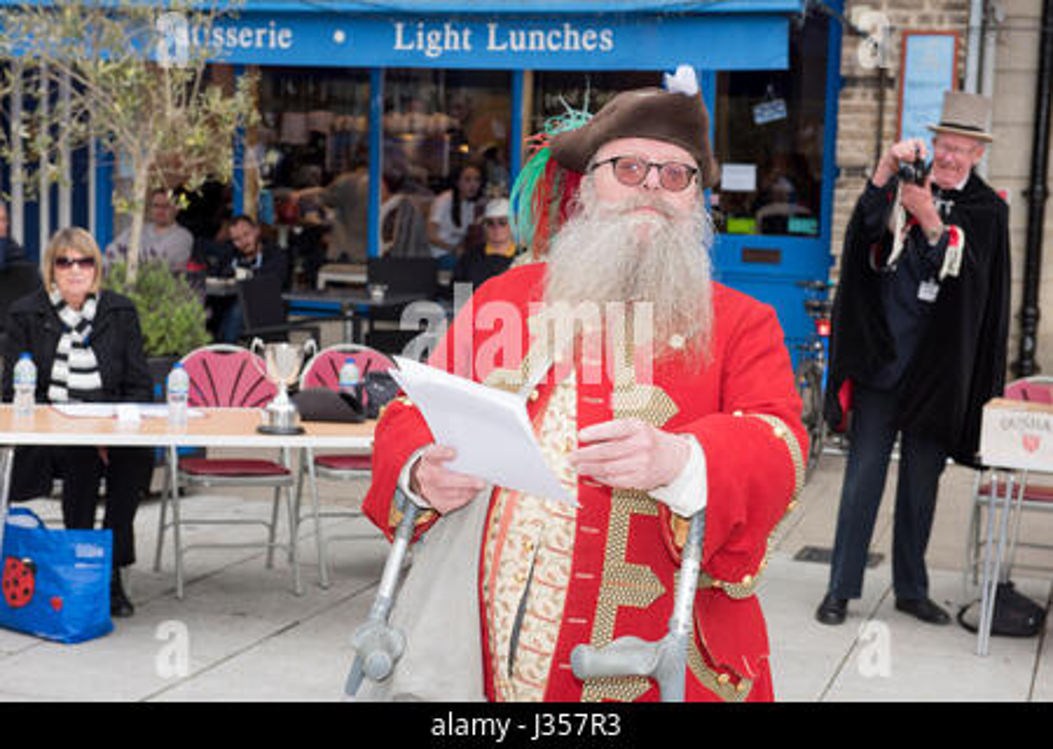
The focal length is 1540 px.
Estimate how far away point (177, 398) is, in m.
5.98
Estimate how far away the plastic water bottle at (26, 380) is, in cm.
600.8
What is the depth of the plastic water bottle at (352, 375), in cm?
665.6
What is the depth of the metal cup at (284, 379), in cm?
624.6
